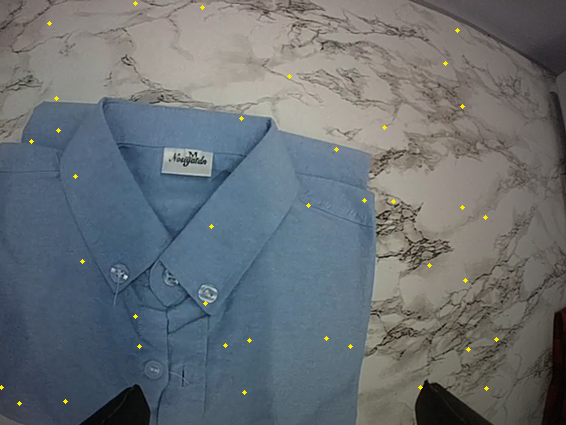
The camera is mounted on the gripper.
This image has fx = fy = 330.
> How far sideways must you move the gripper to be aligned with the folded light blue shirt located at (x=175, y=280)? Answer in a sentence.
To line the gripper up with the folded light blue shirt located at (x=175, y=280), it needs to move 0.07 m to the left.
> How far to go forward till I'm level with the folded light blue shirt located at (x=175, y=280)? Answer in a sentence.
Projected onto the approach axis, the distance from the fingertips to the folded light blue shirt located at (x=175, y=280) comes to 0.10 m.
